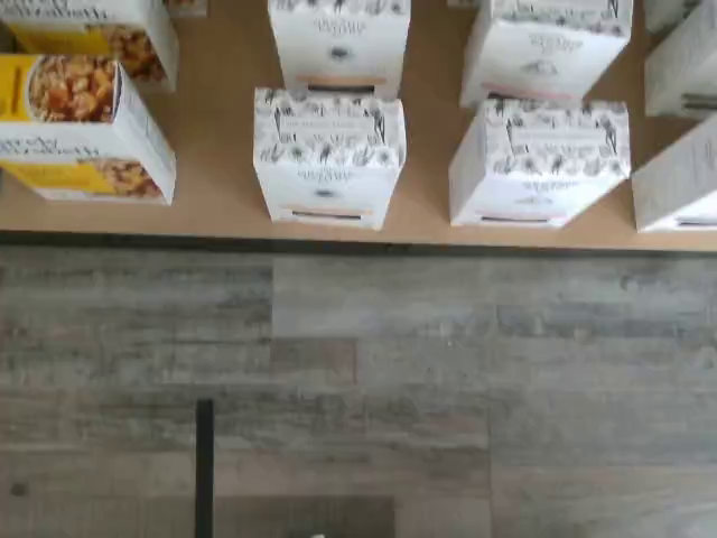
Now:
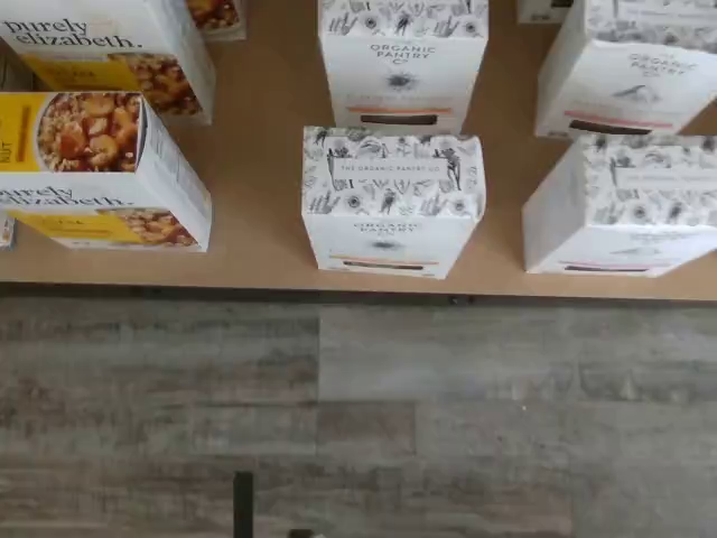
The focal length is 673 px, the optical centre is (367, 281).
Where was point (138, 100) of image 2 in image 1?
[114, 63]
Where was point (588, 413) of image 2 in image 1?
[504, 346]
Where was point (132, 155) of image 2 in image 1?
[109, 109]
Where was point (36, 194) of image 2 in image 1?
[25, 144]
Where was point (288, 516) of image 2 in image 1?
[244, 436]
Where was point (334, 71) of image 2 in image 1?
[282, 44]
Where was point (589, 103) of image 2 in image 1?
[501, 77]
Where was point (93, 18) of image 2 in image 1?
out of view
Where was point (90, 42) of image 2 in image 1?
[70, 13]
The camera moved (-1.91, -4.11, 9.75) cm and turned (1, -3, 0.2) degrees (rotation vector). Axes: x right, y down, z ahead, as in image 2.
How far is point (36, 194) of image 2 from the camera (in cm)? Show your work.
In image 1: (25, 144)
Lens distortion: small
Without the rotation = (25, 144) rotated by (-1, 3, -0.2) degrees = (69, 160)
Disparity in y = 160 - 194 = -34 px
Pixels from centre = 160 - 281 = -121 px
Depth = (focal length * move down - pixels from centre * move ahead) / disparity = (673 * (-4.11) - (-121) * 9.75) / (-34) = (-2766.03 - (-1179.75)) / (-34) = -1586.28 / (-34) = 46.7 cm
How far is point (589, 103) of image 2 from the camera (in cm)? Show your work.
In image 1: (501, 77)
Lens distortion: small
Without the rotation = (501, 77) rotated by (-1, 3, -0.2) degrees = (537, 87)
Disparity in x = 537 - 589 = -52 px
Pixels from centre = 537 - 367 = 170 px
Depth = (focal length * move right - pixels from centre * move ahead) / disparity = (673 * (-1.91) - 170 * 9.75) / (-52) = (-1285.43 - 1657.5) / (-52) = -2942.93 / (-52) = 56.6 cm
